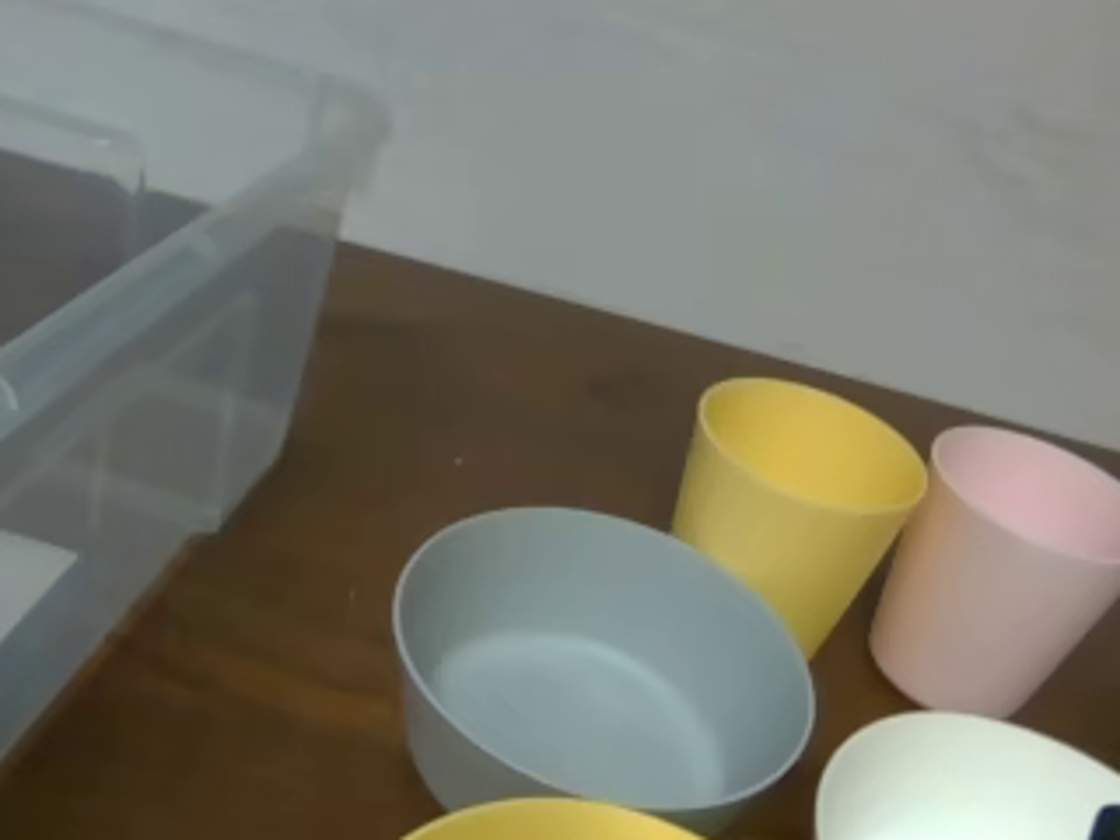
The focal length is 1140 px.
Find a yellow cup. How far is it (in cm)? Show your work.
Pixel: (810, 519)
Edge pixels: (698, 433), (877, 561)
Span in the image = sqrt((877 - 698)**2 + (561 - 433)**2) = 220 px
True span ~ 6.8 cm
Distance from the camera = focal length * true span / span in the image = 1140 * 6.8 / 220 = 35.2 cm
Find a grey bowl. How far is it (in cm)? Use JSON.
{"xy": [607, 666], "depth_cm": 36.8}
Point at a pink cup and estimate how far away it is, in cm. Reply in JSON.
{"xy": [1027, 544], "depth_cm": 34.1}
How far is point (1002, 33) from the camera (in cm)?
52.2
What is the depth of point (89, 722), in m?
0.31
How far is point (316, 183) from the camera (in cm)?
32.2
